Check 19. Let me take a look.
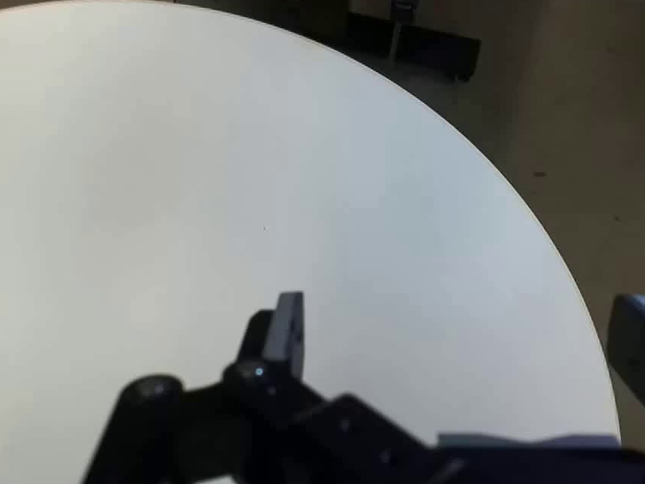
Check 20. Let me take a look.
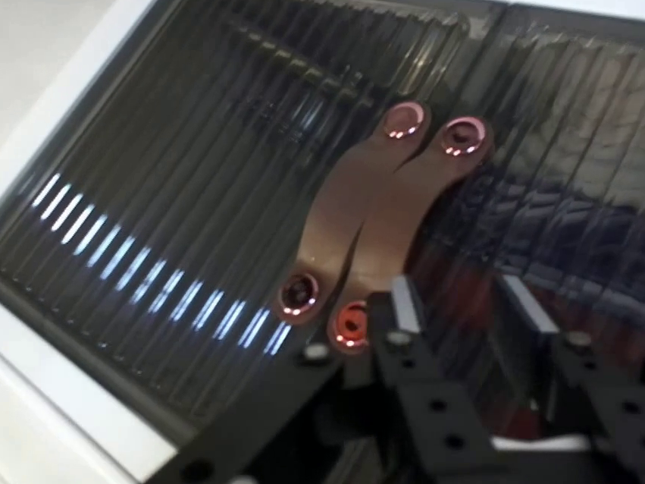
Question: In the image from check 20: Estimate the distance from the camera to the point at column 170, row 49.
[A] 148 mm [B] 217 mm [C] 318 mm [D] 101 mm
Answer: [C] 318 mm

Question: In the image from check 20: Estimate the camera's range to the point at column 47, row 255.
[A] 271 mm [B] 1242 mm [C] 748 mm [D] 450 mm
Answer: [A] 271 mm

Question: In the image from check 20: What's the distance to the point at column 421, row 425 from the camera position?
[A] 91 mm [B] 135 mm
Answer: [A] 91 mm

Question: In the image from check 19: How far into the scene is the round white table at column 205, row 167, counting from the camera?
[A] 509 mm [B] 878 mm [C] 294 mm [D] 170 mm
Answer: [A] 509 mm

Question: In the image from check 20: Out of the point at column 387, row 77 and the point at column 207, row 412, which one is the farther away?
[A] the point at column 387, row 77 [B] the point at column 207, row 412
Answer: [A] the point at column 387, row 77

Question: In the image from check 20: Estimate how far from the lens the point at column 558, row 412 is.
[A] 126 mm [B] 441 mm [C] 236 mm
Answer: [A] 126 mm

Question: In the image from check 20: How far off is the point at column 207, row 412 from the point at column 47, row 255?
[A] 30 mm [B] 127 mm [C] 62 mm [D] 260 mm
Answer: [B] 127 mm

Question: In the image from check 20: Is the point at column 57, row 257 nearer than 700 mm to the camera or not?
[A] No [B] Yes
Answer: [B] Yes

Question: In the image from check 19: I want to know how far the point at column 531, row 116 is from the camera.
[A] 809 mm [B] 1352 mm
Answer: [B] 1352 mm

